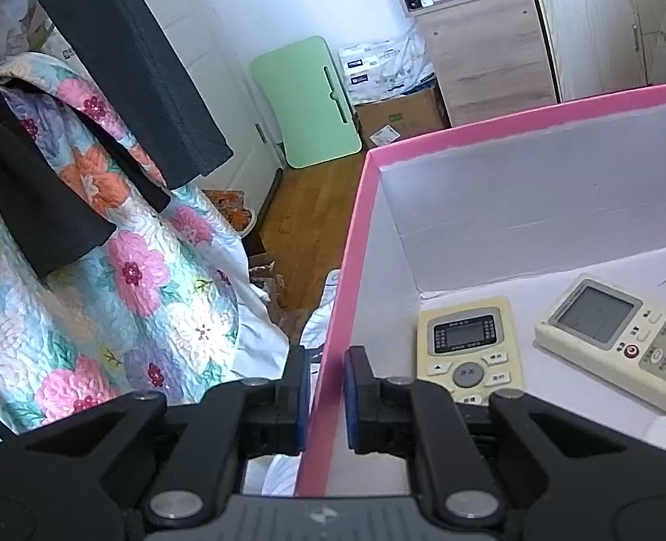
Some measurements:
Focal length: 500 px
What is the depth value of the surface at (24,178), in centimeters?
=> 68.3 cm.
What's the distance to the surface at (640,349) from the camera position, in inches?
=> 8.2 in.
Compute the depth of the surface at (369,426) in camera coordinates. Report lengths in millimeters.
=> 98 mm.
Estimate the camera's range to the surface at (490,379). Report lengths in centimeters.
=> 23.2 cm.
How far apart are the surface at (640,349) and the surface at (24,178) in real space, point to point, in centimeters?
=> 81.4 cm.
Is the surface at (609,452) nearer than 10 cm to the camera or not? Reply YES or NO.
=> YES.
